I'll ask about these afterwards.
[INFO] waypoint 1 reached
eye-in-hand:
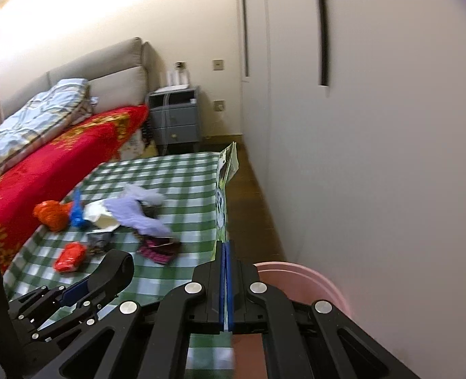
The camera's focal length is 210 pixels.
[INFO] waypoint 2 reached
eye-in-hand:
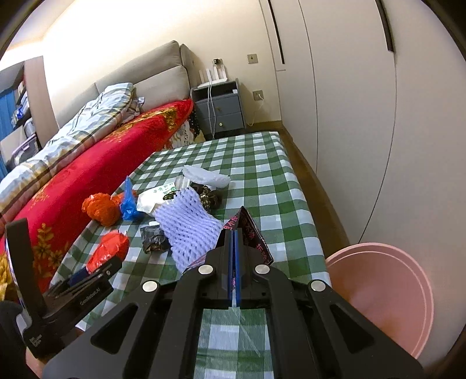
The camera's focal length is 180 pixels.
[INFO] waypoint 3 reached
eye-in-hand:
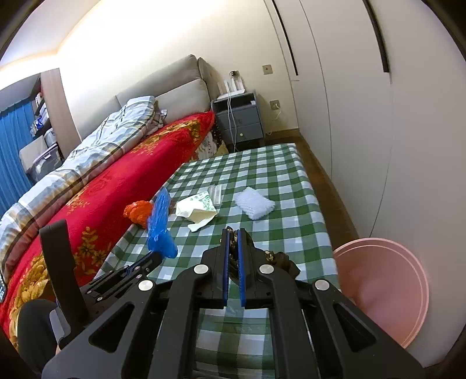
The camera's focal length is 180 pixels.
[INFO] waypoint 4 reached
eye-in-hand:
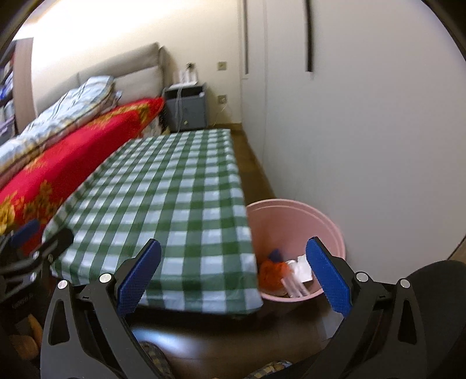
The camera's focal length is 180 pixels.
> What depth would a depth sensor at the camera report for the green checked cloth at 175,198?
The green checked cloth at 175,198 has a depth from the camera of 38.1 cm.
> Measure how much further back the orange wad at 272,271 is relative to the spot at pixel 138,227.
Along the depth axis, the orange wad at 272,271 lies beyond the spot at pixel 138,227 by 8.7 cm.
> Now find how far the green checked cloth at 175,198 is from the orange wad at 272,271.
In the real scene, the orange wad at 272,271 and the green checked cloth at 175,198 are separated by 28.7 cm, point to point.
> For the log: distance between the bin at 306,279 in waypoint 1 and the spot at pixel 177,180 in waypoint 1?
The bin at 306,279 in waypoint 1 and the spot at pixel 177,180 in waypoint 1 sit about 41.8 cm from each other.
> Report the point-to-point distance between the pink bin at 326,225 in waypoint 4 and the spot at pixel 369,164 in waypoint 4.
The segment joining the pink bin at 326,225 in waypoint 4 and the spot at pixel 369,164 in waypoint 4 has a length of 17.6 cm.
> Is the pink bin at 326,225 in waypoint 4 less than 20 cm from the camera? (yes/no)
No
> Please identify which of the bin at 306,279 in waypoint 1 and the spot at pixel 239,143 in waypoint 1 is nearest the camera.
Checking the bin at 306,279 in waypoint 1 against the spot at pixel 239,143 in waypoint 1, the one with less depth is the bin at 306,279 in waypoint 1.
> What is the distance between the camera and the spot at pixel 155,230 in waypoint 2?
The z-distance from the camera to the spot at pixel 155,230 in waypoint 2 is 28.3 cm.
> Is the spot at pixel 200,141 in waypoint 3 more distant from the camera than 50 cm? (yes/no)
Yes
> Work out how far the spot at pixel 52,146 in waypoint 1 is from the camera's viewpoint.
Looking through the camera, the spot at pixel 52,146 in waypoint 1 is about 62.0 cm away.
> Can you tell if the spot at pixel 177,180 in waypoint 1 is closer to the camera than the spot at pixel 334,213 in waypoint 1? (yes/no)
No
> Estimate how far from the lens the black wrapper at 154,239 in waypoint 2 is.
The camera is separated from the black wrapper at 154,239 in waypoint 2 by 26.3 cm.
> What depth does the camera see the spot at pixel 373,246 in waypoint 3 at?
The distance from the camera to the spot at pixel 373,246 in waypoint 3 is 26.8 cm.
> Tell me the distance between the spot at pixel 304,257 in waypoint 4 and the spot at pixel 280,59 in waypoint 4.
The straight-line distance between the spot at pixel 304,257 in waypoint 4 and the spot at pixel 280,59 in waypoint 4 is 65.9 cm.
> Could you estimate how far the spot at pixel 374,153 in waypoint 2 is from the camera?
The distance from the camera to the spot at pixel 374,153 in waypoint 2 is 30.0 cm.
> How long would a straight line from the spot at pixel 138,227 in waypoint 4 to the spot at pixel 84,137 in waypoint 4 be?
The real-world distance between the spot at pixel 138,227 in waypoint 4 and the spot at pixel 84,137 in waypoint 4 is approximately 53.8 cm.
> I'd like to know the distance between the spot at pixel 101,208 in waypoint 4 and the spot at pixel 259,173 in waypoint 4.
Going straight from the spot at pixel 101,208 in waypoint 4 to the spot at pixel 259,173 in waypoint 4 covers 87.9 cm.
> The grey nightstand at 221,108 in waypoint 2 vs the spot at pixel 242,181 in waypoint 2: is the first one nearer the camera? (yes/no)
No
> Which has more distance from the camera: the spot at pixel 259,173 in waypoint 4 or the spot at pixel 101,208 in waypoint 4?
Depth comparison of the spot at pixel 101,208 in waypoint 4 and the spot at pixel 259,173 in waypoint 4: the farther is the spot at pixel 259,173 in waypoint 4.
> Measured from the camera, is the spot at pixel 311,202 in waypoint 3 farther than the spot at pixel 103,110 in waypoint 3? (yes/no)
No
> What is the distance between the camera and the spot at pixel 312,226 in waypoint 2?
The spot at pixel 312,226 in waypoint 2 has a depth from the camera of 24.8 cm.
